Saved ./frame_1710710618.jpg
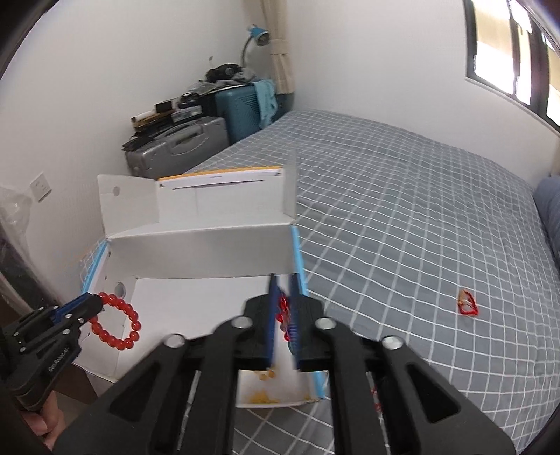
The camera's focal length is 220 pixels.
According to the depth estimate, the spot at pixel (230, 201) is 20.8 in from the camera.
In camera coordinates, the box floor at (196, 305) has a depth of 13.4 in.
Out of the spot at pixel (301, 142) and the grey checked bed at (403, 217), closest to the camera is the grey checked bed at (403, 217).
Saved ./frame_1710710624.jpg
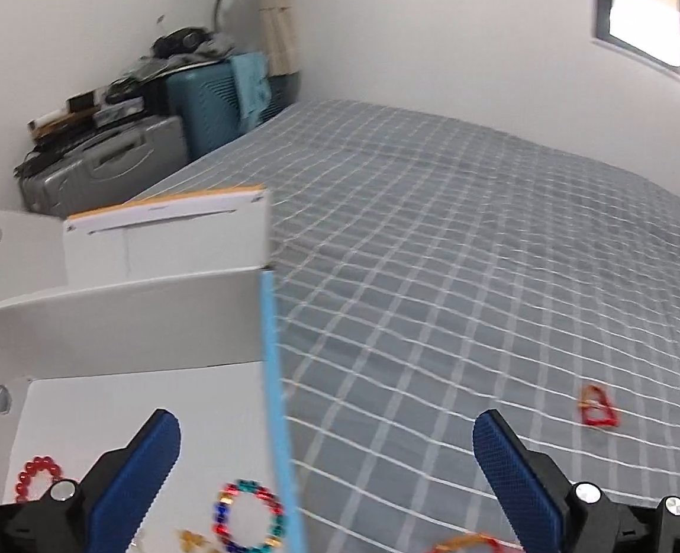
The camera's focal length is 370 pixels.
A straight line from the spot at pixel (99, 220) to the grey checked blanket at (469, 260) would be 23.3 in long.
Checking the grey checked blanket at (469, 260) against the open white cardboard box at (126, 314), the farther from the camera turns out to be the grey checked blanket.
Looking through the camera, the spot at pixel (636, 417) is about 12.0 in away.
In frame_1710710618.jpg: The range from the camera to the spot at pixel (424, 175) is 27.0 in.
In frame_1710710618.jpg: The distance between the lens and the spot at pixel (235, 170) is 20.4 in.
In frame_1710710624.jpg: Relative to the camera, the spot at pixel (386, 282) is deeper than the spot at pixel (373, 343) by 3.9 in.
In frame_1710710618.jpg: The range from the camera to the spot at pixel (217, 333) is 2.6 in.
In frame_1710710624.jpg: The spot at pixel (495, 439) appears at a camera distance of 3.6 in.
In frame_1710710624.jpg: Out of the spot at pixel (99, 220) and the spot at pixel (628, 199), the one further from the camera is the spot at pixel (628, 199).
